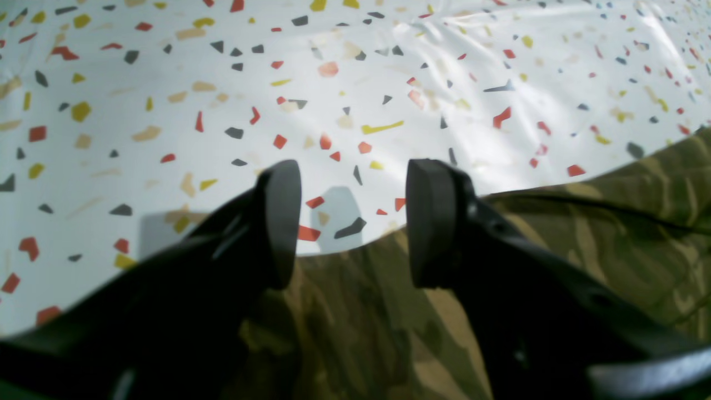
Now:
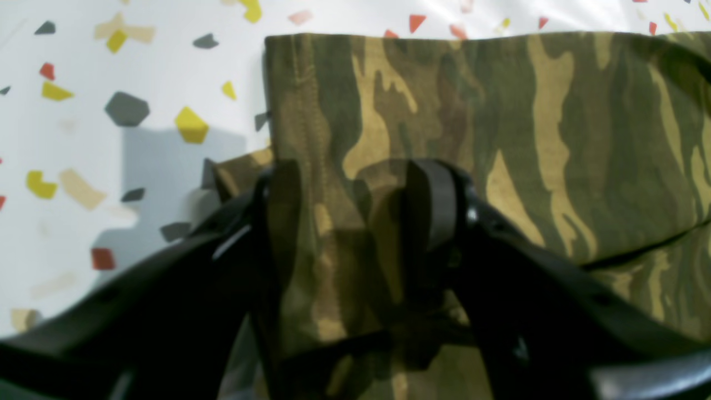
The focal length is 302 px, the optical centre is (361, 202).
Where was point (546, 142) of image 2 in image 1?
hidden
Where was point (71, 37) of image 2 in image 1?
[136, 227]
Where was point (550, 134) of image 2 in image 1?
hidden
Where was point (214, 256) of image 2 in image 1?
on the gripper
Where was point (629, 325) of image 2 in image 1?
on the gripper
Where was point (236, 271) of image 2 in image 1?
on the gripper
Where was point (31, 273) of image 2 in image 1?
out of view
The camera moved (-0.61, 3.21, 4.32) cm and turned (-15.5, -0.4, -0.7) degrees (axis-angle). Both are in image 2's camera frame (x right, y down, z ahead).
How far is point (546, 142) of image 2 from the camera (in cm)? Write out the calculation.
In image 1: hidden, so can't triangulate
Estimated depth ≈ 14.4 cm
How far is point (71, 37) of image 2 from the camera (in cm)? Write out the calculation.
In image 1: (136, 227)
Lens distortion: small
Corrected for the turn = (136, 227) rotated by (15.5, 0.4, 0.7) degrees = (136, 142)
Parallax in y = 142 − 37 = 105 px
Pixels from centre = 142 − 202 = -60 px
Depth = (focal length × move down − pixels from centre × move ahead) ÷ parallax = (302 × 3.21 − (-60) × 4.32) ÷ 105 = (969.42 − (-259.2)) ÷ 105 = 1228.62 ÷ 105 = 11.7 cm
